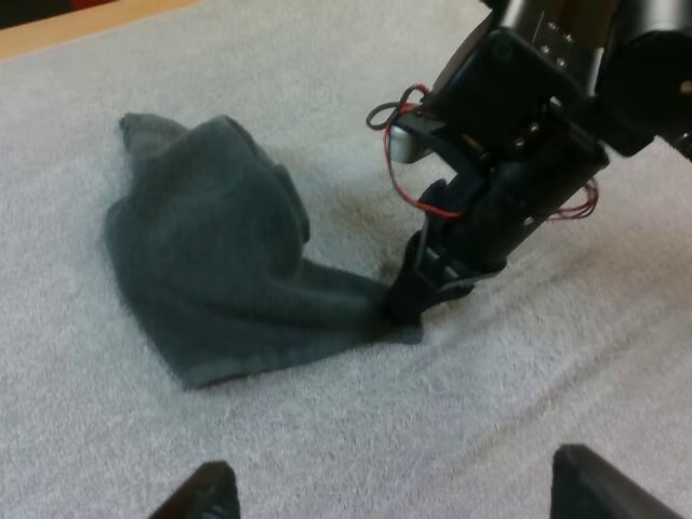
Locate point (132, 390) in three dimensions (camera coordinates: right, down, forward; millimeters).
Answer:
(-137, 72, 397)

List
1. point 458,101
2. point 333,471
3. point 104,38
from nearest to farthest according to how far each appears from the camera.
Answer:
point 458,101 < point 333,471 < point 104,38

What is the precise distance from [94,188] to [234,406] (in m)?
0.190

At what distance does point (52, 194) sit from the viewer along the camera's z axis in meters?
0.460

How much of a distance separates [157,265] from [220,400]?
0.099 metres

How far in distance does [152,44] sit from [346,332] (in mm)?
301

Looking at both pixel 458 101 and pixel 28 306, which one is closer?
pixel 458 101

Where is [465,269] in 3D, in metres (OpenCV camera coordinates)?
(0.060, -0.001, 0.378)

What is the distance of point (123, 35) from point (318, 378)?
33.9 cm

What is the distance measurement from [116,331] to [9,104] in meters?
0.209

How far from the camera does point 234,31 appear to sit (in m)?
0.574

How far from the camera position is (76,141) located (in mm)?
486

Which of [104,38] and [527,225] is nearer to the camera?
[527,225]

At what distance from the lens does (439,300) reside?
0.418m

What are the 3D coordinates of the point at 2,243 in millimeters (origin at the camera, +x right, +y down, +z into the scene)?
(-233, -18, 434)

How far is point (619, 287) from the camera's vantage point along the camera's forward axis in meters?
0.501

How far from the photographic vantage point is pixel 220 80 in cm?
54.2

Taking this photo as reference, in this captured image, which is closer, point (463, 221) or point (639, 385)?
point (463, 221)

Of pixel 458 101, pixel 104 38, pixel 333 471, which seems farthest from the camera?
pixel 104 38

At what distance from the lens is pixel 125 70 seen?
530 millimetres

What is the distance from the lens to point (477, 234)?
0.359m

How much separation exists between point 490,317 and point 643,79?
0.222m

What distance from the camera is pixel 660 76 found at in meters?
0.275
